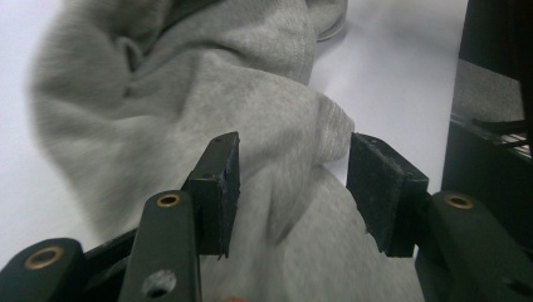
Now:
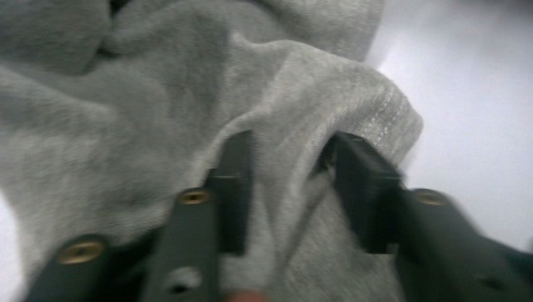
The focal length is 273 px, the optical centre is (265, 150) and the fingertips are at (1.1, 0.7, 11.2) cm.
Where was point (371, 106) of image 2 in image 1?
[323, 119]
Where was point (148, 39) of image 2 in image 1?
[160, 78]
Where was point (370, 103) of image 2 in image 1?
[322, 117]
